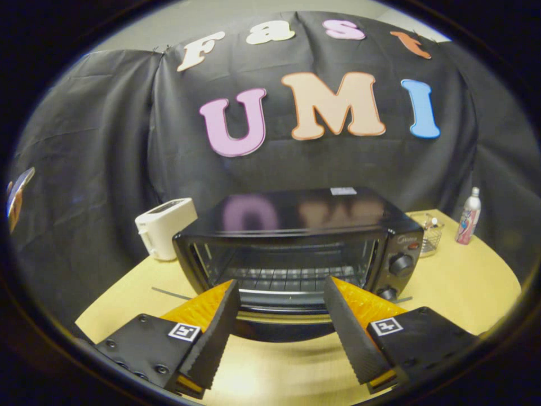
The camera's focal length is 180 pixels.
<question>Need depth of the spot at (194, 310) from the camera.</question>
<answer>about 9 cm</answer>
<question>Estimate how far from the lens the spot at (248, 225) is.</question>
<answer>about 24 cm</answer>
<question>Between the spot at (227, 216) and the spot at (234, 115), which is nearer the lens?</question>
<answer>the spot at (227, 216)</answer>
<question>Tell me the distance from the viewpoint to the spot at (415, 213).</question>
<answer>about 61 cm</answer>
<question>The spot at (253, 185) and the spot at (367, 158): which one is nearer to the camera?</question>
<answer>the spot at (367, 158)</answer>
